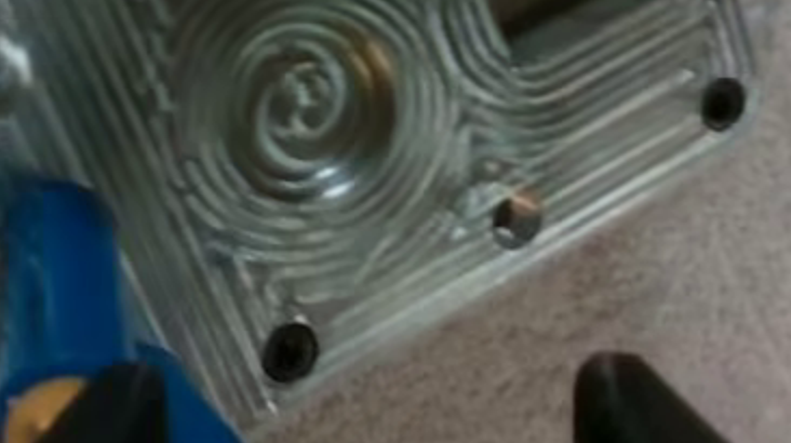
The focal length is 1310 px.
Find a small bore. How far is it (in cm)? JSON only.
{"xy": [292, 346], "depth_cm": 22.3}
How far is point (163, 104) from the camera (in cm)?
20.8
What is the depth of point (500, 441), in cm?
31.1
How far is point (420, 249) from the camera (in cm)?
22.9
